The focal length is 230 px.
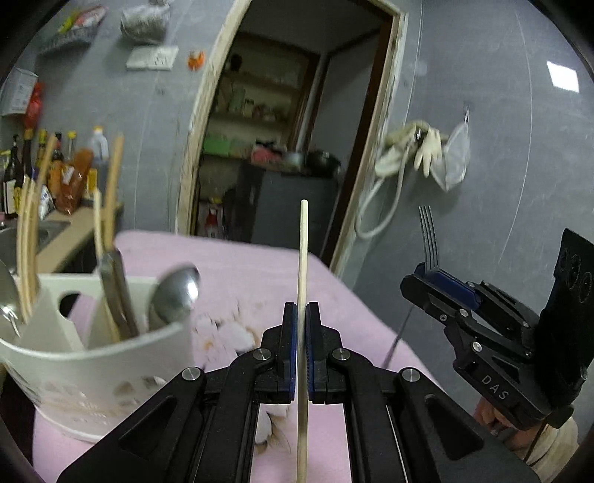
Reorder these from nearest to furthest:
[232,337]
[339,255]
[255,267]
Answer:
[232,337], [255,267], [339,255]

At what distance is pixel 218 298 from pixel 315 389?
11.26 inches

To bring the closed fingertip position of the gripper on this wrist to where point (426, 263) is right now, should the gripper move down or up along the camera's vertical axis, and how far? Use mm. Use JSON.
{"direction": "up", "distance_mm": 25}

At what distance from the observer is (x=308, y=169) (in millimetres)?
1366

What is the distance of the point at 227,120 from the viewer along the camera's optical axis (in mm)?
1727

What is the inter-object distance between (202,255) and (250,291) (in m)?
0.131

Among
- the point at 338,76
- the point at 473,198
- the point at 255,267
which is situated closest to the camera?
the point at 255,267

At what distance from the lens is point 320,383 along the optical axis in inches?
2.71

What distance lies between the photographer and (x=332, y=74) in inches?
58.40

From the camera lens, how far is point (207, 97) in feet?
1.942

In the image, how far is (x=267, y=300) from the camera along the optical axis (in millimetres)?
354

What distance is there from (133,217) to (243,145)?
1478 millimetres

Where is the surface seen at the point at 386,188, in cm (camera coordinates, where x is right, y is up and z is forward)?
(40.9, 28.9, 97.4)

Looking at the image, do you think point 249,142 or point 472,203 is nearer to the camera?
point 472,203

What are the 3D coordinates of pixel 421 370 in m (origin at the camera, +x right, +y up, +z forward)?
(0.180, -0.174, 0.264)

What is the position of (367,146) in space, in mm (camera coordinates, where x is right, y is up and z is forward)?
(311, 468, 915)

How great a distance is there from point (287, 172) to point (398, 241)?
68.6cm

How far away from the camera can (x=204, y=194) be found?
1.881 meters

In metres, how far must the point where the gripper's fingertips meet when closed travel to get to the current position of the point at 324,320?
0.226

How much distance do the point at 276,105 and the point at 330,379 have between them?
2.252m

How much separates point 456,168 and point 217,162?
6.071 feet

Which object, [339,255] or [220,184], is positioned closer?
[339,255]

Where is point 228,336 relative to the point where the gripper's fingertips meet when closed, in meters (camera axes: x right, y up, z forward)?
(-0.087, -0.072, 0.130)

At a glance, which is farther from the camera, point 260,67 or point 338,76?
point 260,67

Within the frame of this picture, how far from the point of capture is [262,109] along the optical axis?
177.9 centimetres

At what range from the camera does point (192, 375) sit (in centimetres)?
6.6

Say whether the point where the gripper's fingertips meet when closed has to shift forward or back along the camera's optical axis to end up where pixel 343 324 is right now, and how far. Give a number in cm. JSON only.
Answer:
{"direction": "forward", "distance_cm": 20.7}
